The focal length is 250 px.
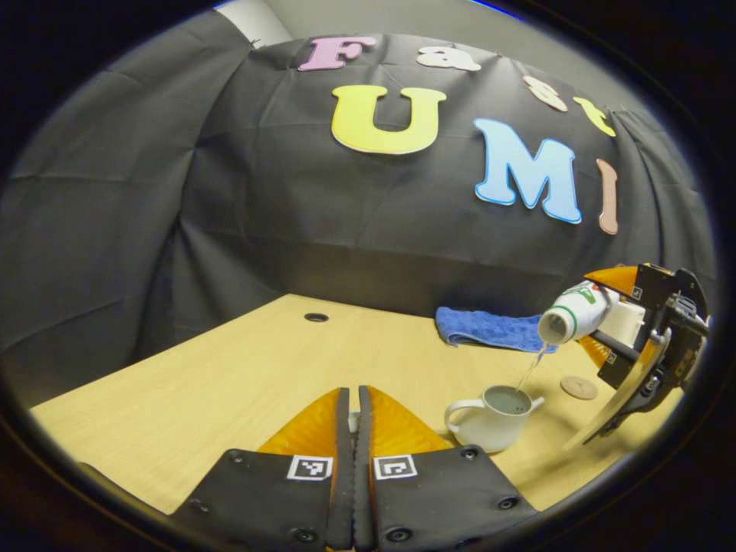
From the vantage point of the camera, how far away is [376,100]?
603mm

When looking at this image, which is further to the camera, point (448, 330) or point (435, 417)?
point (448, 330)

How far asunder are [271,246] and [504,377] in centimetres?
70.1

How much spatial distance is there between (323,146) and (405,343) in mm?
648

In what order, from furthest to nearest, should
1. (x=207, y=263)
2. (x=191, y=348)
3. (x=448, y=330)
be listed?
(x=207, y=263) > (x=448, y=330) > (x=191, y=348)

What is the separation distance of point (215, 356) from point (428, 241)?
1.916ft

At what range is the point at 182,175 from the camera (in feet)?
1.93

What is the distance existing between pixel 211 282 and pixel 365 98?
86.2 cm

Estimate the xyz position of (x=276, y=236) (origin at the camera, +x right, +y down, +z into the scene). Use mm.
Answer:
(-266, -133, 674)

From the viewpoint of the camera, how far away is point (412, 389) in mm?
326

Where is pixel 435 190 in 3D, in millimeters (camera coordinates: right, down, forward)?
(192, -270, 630)

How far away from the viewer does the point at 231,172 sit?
0.63 m

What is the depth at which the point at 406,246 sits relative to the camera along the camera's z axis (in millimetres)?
658

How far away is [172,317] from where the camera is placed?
68.5 centimetres

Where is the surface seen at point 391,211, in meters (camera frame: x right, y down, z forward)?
(0.066, -0.201, 0.648)

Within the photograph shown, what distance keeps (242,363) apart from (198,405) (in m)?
0.12

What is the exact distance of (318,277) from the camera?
700 mm

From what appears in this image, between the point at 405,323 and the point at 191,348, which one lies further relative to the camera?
the point at 405,323

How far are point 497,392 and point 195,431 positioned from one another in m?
0.33

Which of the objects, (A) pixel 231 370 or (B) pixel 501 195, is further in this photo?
(B) pixel 501 195

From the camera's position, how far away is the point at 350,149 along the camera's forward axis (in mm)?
626

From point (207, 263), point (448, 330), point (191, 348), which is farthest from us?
point (207, 263)

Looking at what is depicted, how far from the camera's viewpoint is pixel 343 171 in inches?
25.08
